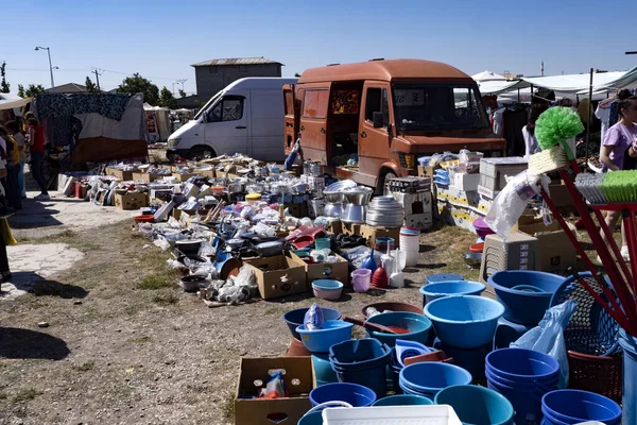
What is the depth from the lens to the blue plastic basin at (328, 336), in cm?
381.2
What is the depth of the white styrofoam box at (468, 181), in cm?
807.0
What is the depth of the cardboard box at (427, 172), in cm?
883.6
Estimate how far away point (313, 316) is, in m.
3.97
